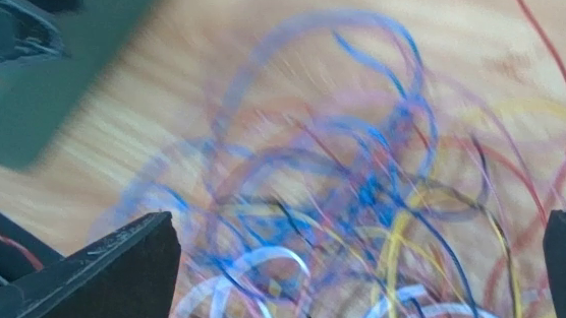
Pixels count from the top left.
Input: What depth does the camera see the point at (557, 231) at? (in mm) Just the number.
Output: 132
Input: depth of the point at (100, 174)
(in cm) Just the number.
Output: 41.9
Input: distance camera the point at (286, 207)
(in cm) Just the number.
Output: 35.4
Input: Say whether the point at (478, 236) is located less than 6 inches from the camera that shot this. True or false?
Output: False
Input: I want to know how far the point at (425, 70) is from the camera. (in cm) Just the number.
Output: 34.3
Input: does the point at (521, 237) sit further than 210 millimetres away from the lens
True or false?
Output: True
